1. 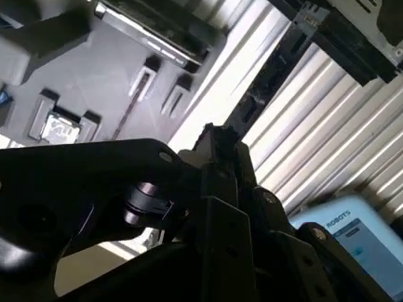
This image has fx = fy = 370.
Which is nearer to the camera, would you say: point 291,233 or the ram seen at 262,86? Point 291,233.
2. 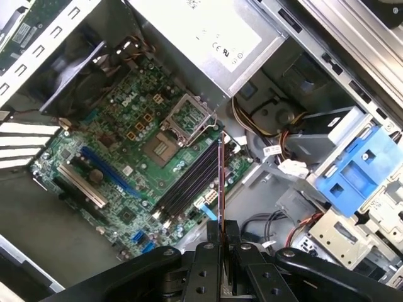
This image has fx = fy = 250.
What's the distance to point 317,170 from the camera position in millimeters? 234 mm.
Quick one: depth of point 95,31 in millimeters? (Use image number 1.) 355 mm.
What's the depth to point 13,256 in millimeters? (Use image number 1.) 65 mm.
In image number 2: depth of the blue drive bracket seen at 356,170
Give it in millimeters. 237 mm.
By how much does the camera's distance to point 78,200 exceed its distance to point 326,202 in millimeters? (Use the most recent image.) 122 mm.
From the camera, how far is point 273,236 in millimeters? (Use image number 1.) 98 mm.
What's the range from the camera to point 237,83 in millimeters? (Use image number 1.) 380 mm.
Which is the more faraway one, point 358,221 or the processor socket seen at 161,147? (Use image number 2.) The processor socket seen at 161,147.
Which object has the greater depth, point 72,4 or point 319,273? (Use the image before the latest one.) Point 72,4.
